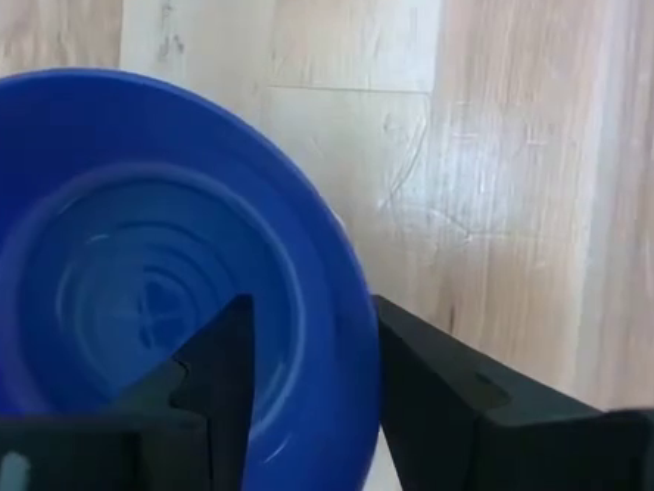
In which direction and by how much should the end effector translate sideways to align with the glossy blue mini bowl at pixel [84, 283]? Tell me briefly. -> 6.3cm left, approximately.
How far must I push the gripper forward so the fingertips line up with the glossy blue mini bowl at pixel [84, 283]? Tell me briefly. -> Roughly 2.9cm ahead of the tips.
